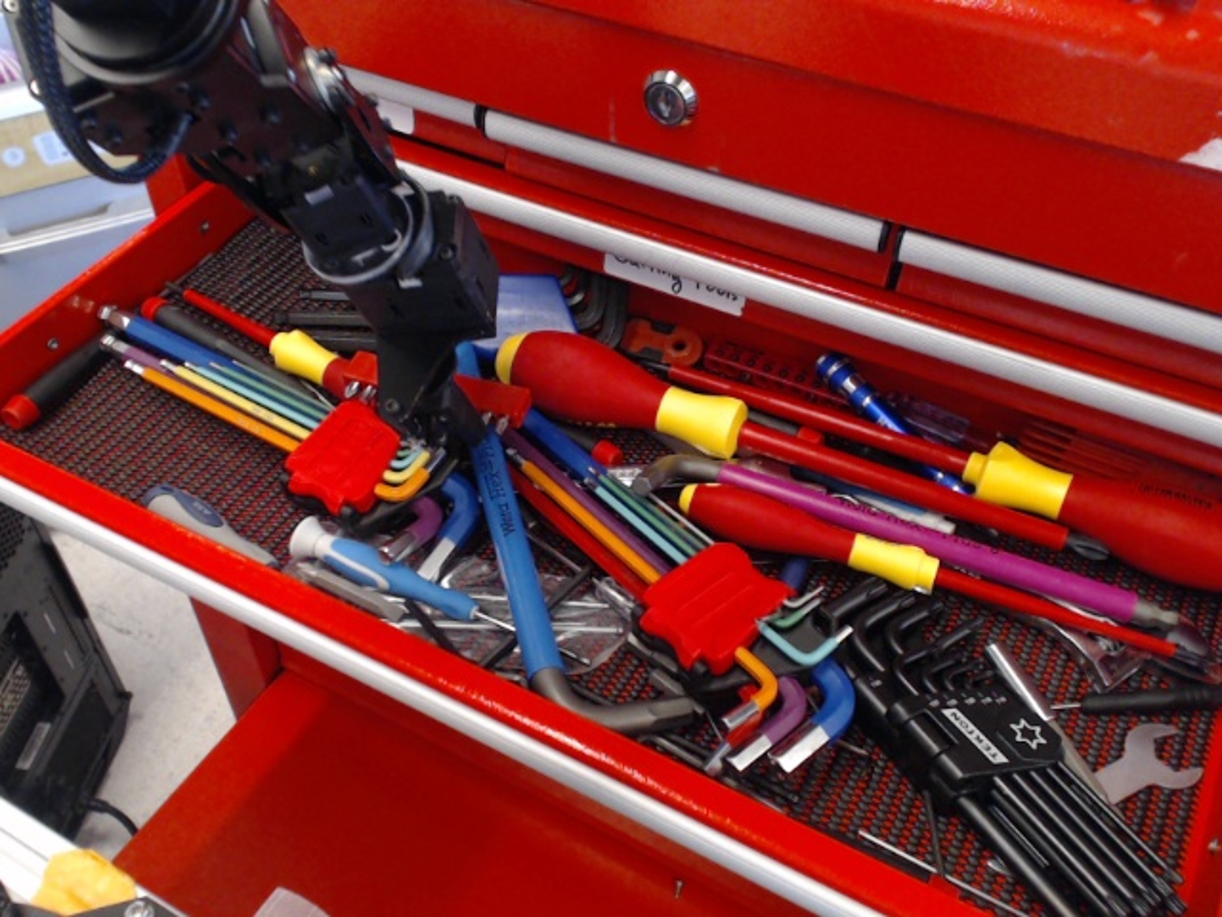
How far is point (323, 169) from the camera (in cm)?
36.4
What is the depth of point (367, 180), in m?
0.366
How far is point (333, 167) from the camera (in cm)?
36.3
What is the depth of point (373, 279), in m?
0.388
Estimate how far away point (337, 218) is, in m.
0.371
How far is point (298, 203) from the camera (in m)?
0.360
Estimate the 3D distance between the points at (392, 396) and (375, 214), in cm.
7.1
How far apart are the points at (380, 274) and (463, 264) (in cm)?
2.7
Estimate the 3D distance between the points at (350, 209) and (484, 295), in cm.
6.0
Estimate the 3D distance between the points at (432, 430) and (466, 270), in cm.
7.0
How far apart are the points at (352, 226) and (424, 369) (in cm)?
6.4
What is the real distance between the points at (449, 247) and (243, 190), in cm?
6.9
